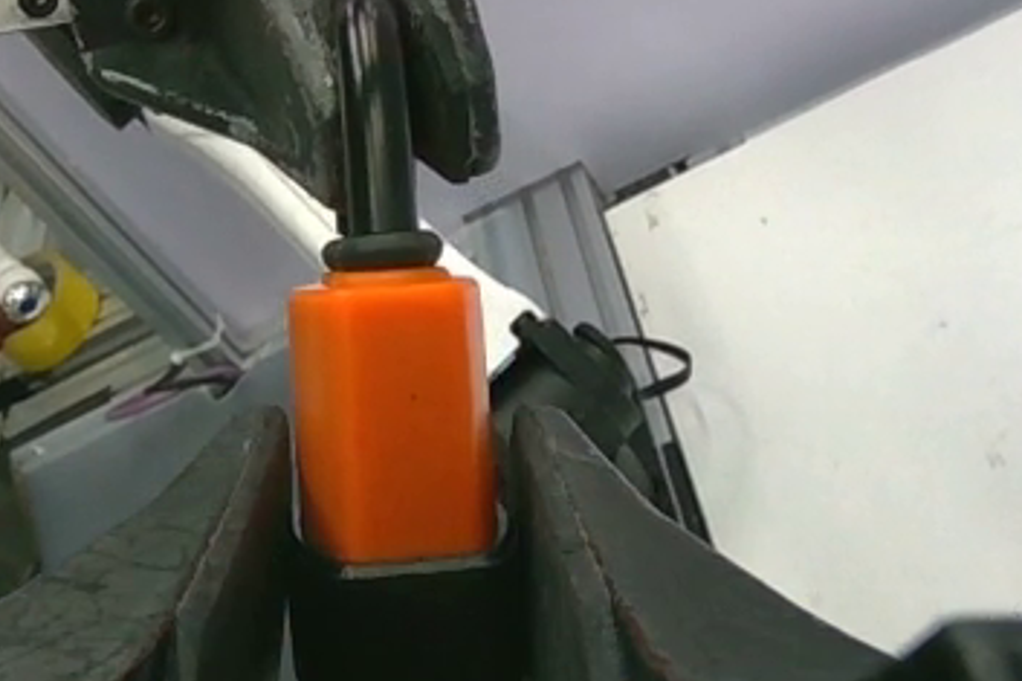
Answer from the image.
Find the true width of the orange lock at (386,346). Answer in centimetres. Number only. 1.9
What size is the orange lock at (386,346) along its longest edge in centimetres? Number only. 2.7
Please report the distance between the lens and the orange lock at (386,346). Answer in centimetres. Number only. 12.0
